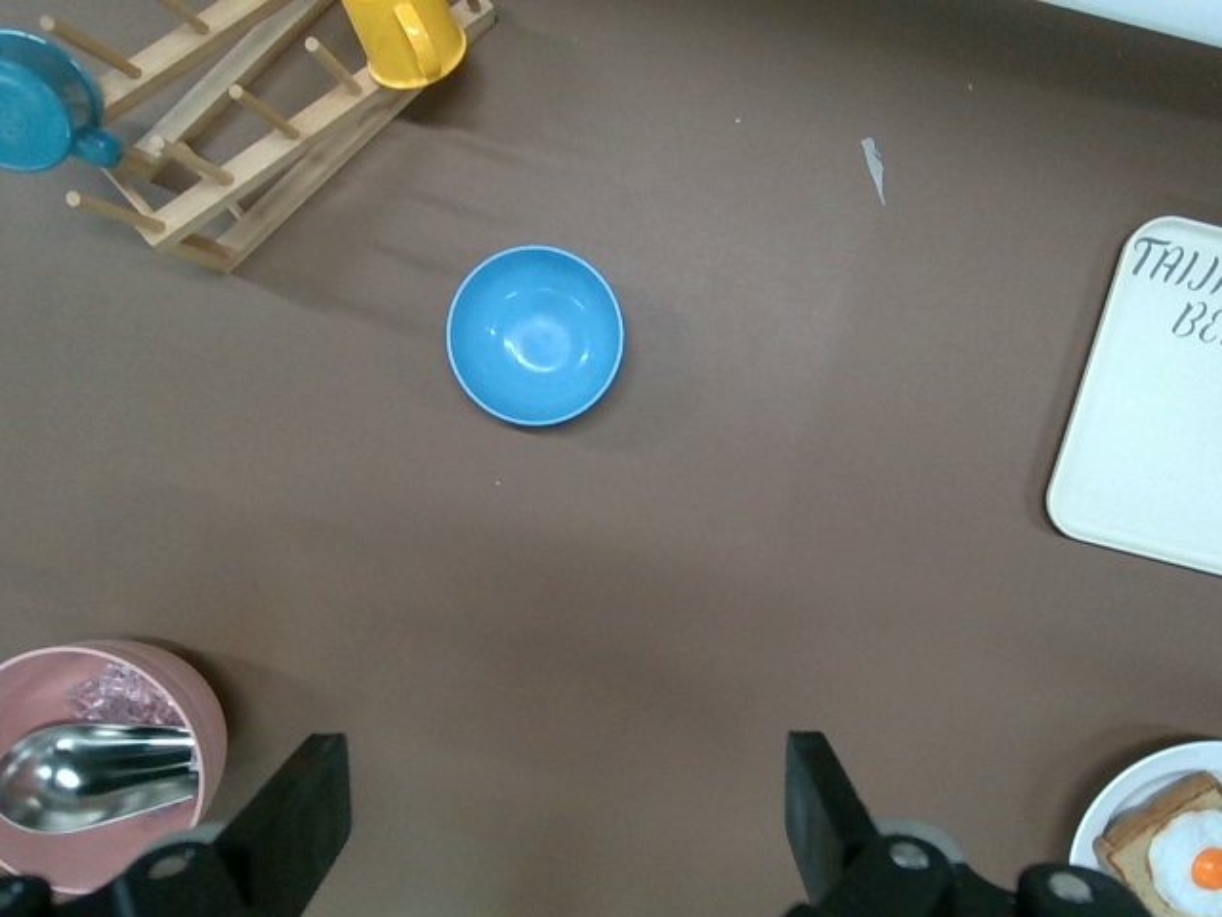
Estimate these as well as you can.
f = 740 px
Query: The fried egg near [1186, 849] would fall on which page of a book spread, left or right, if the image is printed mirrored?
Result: Left
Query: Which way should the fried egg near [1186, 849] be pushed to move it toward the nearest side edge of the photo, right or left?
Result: Right
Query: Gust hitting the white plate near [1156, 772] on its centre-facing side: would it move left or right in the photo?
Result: Right
